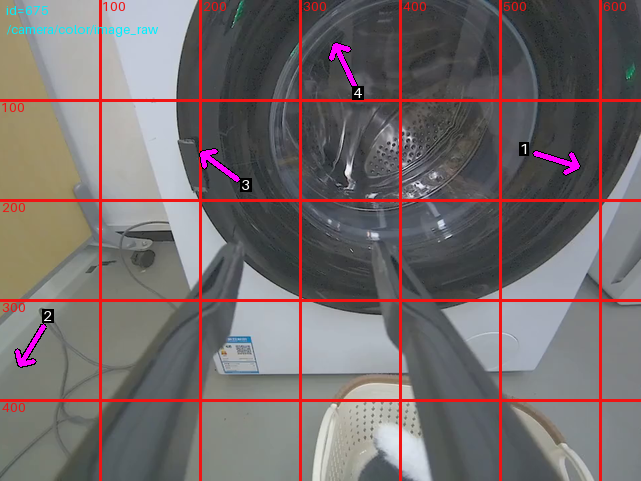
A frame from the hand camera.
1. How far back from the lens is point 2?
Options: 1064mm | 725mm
725mm
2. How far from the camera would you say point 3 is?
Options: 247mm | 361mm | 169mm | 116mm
361mm
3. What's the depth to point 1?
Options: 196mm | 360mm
360mm
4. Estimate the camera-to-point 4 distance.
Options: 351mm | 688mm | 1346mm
351mm
